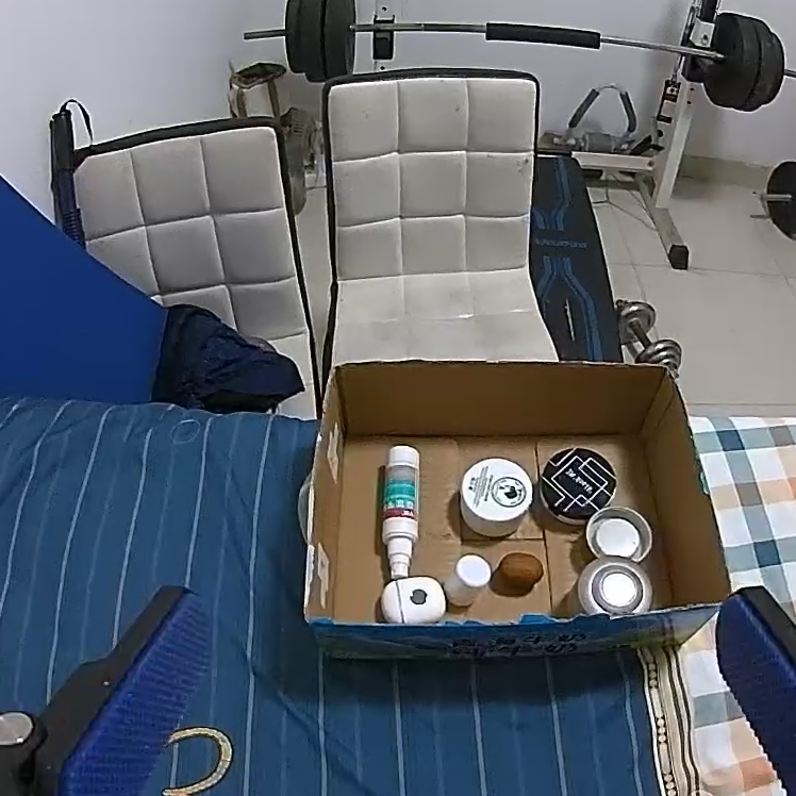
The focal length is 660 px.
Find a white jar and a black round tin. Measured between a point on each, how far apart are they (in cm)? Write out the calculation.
White jar: pixel (496, 496), depth ~ 61.4 cm
Black round tin: pixel (579, 485), depth ~ 63.0 cm
Offset in the image plane ~ 8.3 cm
Depth offset = 63.0 - 61.4 = 1.6 cm
Distance = sqrt(offset in the image plane**2 + depth offset**2) = sqrt(8.3**2 + 1.6**2) = 8.5 cm
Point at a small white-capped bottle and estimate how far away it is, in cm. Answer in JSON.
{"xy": [469, 578], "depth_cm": 55.5}
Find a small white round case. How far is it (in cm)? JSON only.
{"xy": [416, 599], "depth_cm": 55.7}
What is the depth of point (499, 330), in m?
1.251
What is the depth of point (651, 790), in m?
0.475
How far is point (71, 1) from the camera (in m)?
0.811
